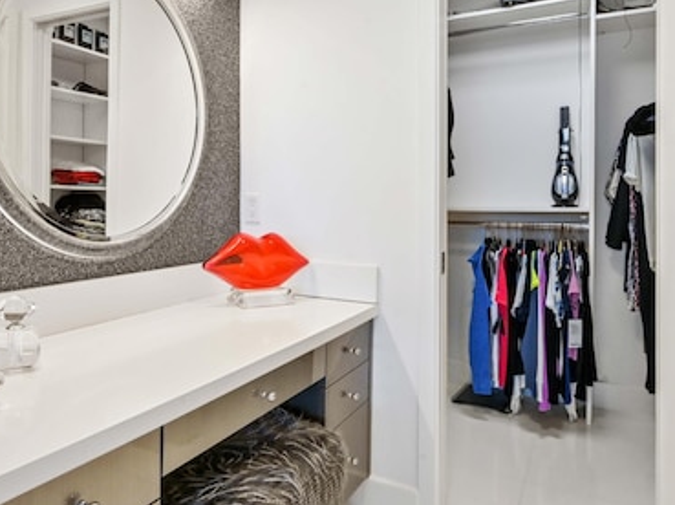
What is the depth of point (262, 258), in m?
1.923
